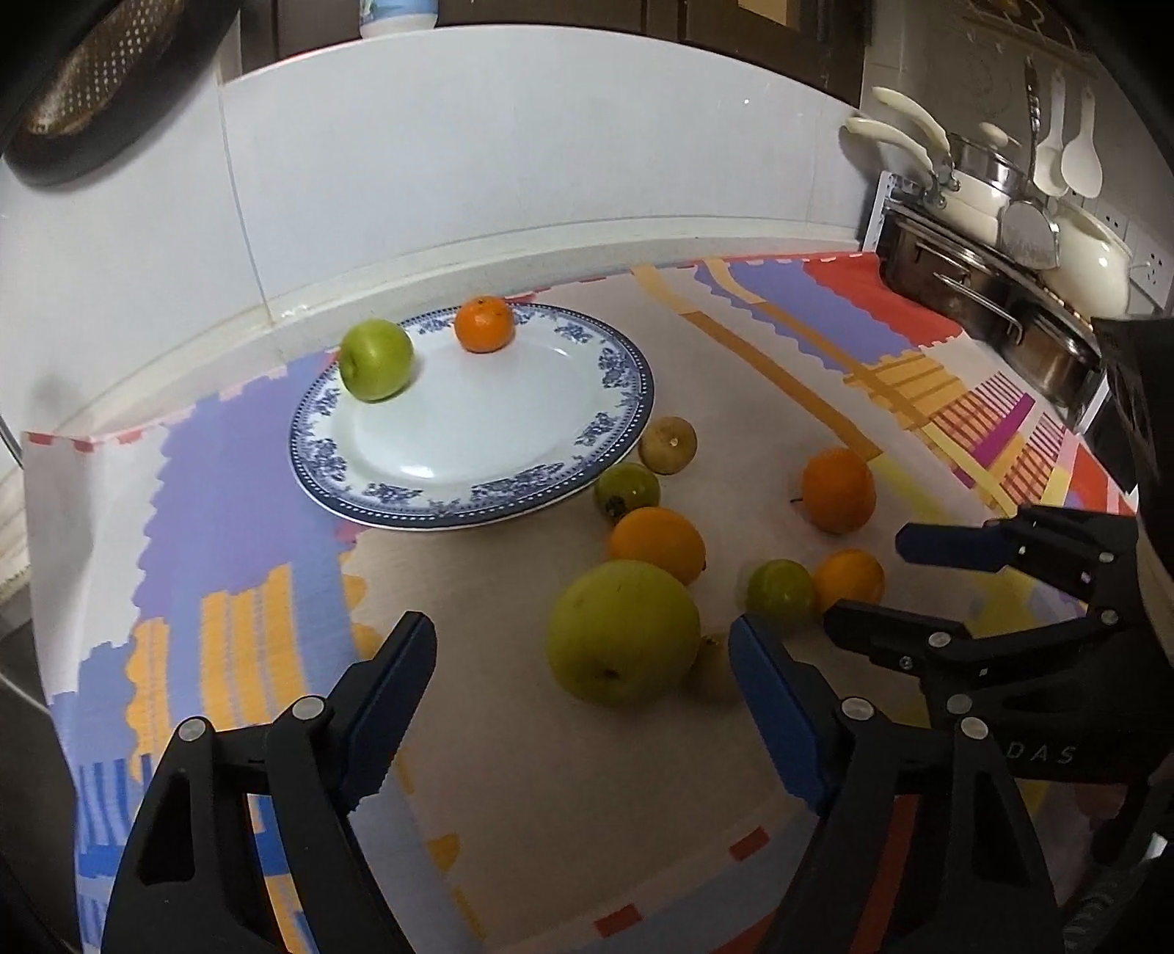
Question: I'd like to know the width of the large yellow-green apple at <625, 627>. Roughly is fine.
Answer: ~46 mm.

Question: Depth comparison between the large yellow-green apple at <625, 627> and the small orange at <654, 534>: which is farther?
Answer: The small orange.

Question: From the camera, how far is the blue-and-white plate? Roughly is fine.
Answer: ~235 mm.

